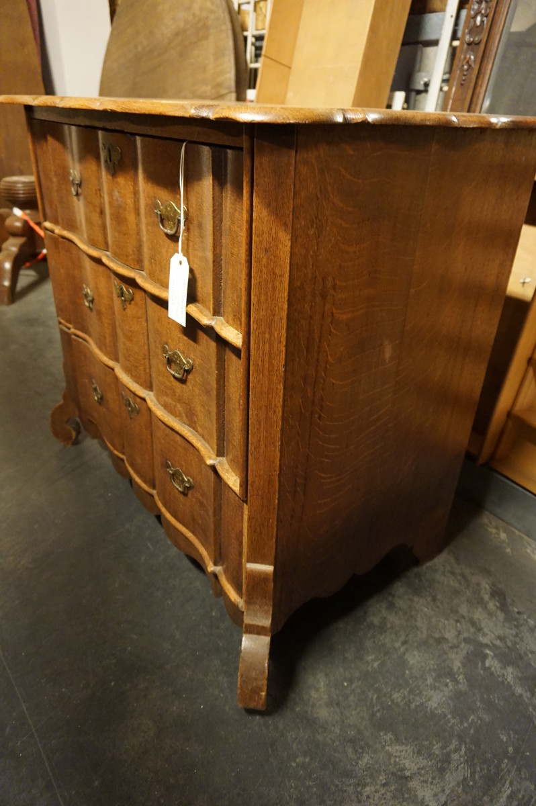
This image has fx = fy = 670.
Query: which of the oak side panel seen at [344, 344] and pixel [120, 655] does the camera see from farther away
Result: pixel [120, 655]
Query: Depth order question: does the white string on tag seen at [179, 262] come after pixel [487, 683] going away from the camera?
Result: no
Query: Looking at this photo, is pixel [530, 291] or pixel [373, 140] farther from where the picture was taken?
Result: pixel [530, 291]
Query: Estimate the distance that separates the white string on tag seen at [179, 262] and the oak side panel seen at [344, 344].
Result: 0.228 metres
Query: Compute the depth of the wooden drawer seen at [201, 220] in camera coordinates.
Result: 0.790 metres
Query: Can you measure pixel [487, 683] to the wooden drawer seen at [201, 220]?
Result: 0.820 metres
